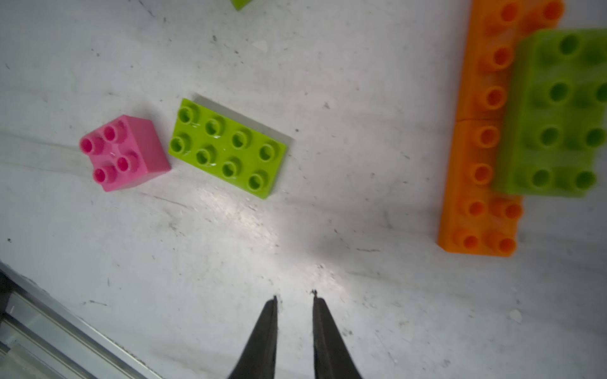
For a person standing where the camera is and facing the same way, which hand, right or left, is farther from the orange brick at (502, 21)?
[A] left
[B] right
A
Which has less clearance from the photo's top edge, the orange brick at (502, 21) or the pink square brick at (123, 147)?
[A] the pink square brick
[B] the orange brick
B
If a vertical line is drawn on the image halfway between the orange brick at (502, 21) and the lime-green brick at (211, 142), is the orange brick at (502, 21) to its left or right?
[A] left
[B] right
B
